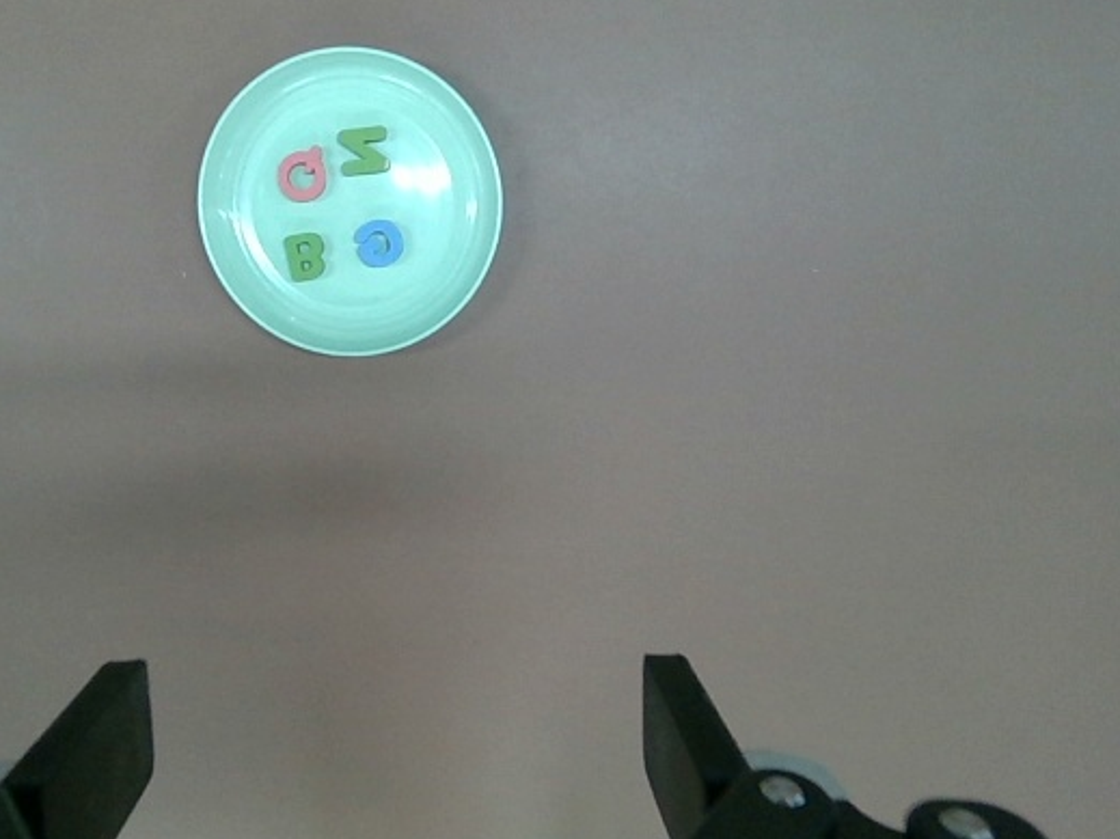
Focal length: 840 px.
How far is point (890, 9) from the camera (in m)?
0.54
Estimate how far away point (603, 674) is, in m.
0.61
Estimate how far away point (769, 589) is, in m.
0.60
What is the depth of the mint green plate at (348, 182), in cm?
54.4
